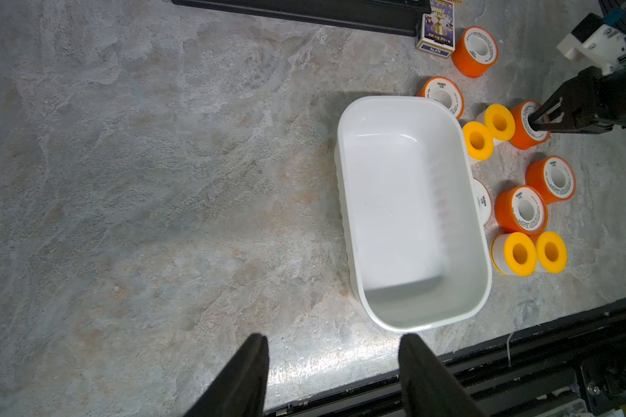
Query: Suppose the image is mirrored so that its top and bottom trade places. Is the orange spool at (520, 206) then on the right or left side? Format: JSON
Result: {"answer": "right"}
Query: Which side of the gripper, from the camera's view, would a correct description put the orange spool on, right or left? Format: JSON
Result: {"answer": "right"}
